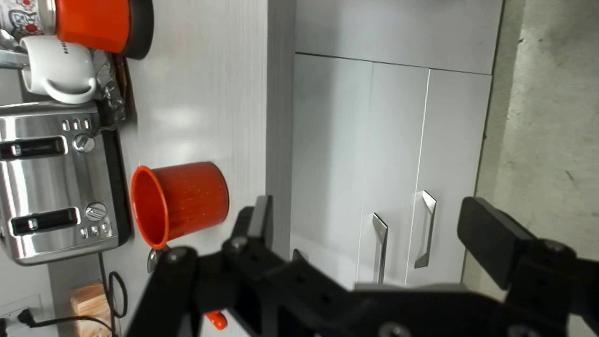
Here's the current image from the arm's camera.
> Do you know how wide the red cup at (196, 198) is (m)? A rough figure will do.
Best guess: 0.08 m.
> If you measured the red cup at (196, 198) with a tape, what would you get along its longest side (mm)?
Estimated 111 mm.
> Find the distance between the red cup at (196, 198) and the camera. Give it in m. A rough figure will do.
I'd say 0.37 m.
